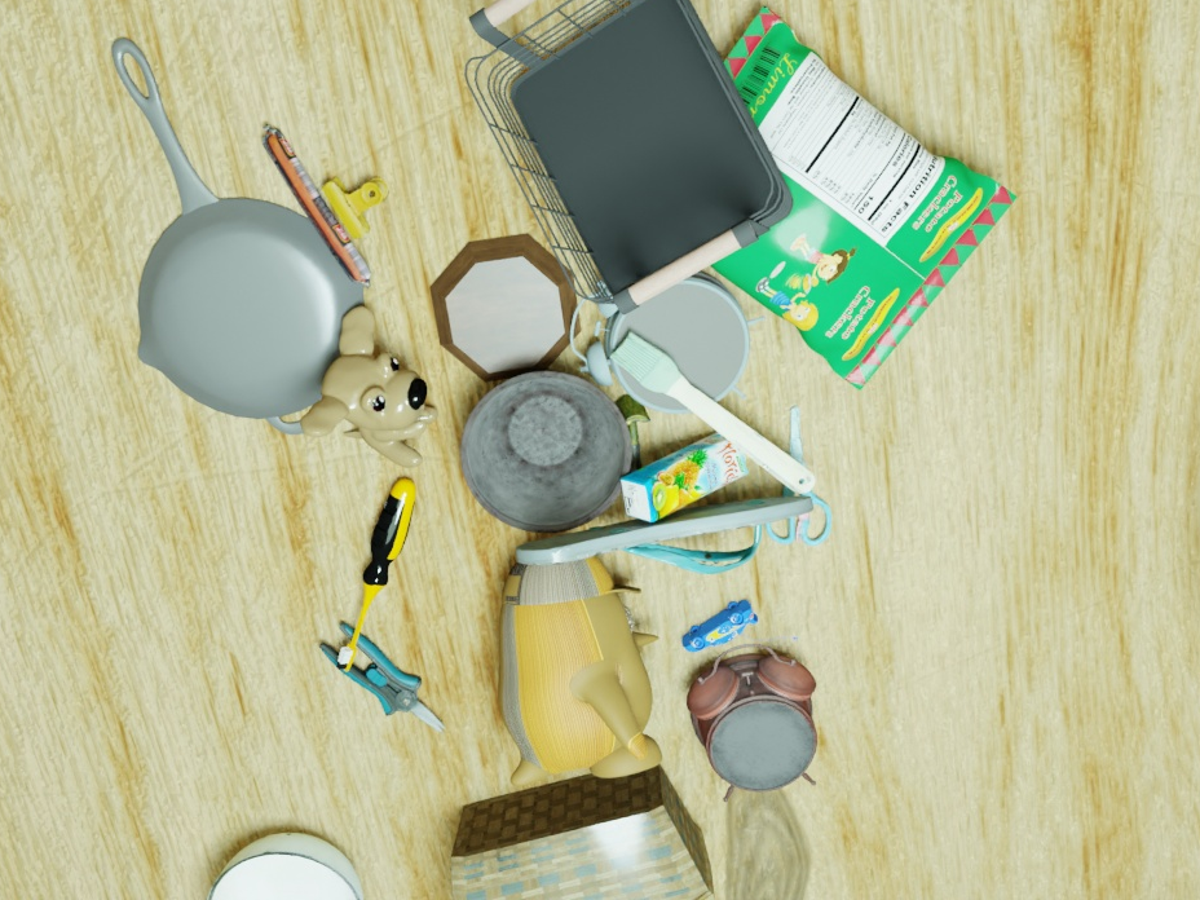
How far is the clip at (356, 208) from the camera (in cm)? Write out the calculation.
Edge pixels: (320, 189), (387, 189)
Physical size parallel to the image plane ≈ 5.6 cm
Apparent size = 387 − 320 = 67 px
Focal length ≈ 1190 px
Depth = focal length × physical size / apparent size = 1190 × 5.6 / 67 = 99.5 cm
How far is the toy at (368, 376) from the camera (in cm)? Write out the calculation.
Edge pixels: (362, 305), (319, 435)
Physical size parallel to the image plane ≈ 11.7 cm
Apparent size = √((362 − 319)² + (435 − 305)²) = 137 px
Depth = focal length × physical size / apparent size = 1190 × 11.7 / 137 = 101.6 cm
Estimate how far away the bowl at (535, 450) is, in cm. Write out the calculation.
Edge pixels: (460, 450), (631, 450)
Physical size parallel to the image plane ≈ 14.9 cm
Apparent size = 631 − 460 = 171 px
Depth = focal length × physical size / apparent size = 1190 × 14.9 / 171 = 103.7 cm
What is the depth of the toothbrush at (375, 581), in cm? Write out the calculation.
Edge pixels: (409, 478), (346, 667)
Physical size parallel to the image plane ≈ 18.3 cm
Apparent size = √((409 − 346)² + (667 − 478)²) = 199 px
Depth = focal length × physical size / apparent size = 1190 × 18.3 / 199 = 109.4 cm
